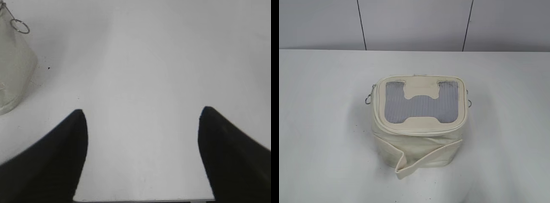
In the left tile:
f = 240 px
I need to center on the bag at x=7, y=63. Shift left or right?
Answer:
Left
How much further along its pointing direction must the tool tip go to reach the level of the bag at x=7, y=63 (meters)?
Answer:
0.211 metres
